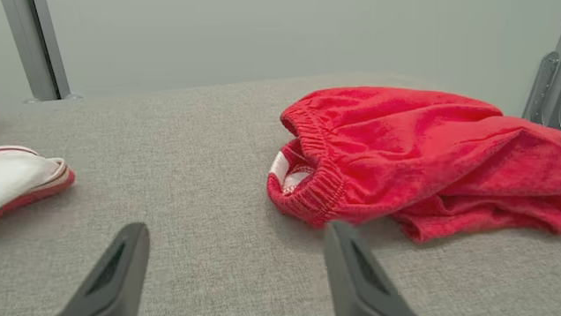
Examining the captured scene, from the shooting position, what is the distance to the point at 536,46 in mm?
935

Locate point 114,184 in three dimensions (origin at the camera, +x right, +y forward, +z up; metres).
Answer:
(-0.108, 0.272, -0.018)

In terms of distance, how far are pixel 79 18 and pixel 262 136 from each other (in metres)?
0.491

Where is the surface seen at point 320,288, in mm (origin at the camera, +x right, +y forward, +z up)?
(19, 216, -63)

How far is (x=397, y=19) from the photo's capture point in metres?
0.817

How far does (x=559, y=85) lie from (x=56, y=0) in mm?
1005

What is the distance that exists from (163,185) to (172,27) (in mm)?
506

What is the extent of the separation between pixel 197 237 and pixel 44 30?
1.939ft

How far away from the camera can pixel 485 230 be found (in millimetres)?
262

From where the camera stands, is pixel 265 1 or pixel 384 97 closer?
pixel 384 97

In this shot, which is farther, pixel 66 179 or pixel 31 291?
pixel 66 179

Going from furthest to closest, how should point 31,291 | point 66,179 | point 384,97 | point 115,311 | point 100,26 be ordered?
point 100,26 > point 384,97 > point 66,179 > point 31,291 > point 115,311

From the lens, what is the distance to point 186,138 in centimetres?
33.2

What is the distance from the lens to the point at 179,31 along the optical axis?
2.356 feet

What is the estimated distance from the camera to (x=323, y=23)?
78.3 centimetres

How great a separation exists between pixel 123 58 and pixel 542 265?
0.662 metres

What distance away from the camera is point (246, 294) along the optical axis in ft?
0.682

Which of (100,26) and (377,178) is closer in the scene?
(377,178)

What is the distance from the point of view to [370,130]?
27.2cm

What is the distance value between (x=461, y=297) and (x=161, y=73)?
64.4cm

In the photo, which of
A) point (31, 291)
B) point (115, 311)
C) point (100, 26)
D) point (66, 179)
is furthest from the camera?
point (100, 26)

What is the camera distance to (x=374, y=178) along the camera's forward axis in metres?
0.225

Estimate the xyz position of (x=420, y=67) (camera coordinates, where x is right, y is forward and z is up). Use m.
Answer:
(0.268, 0.887, 0.175)
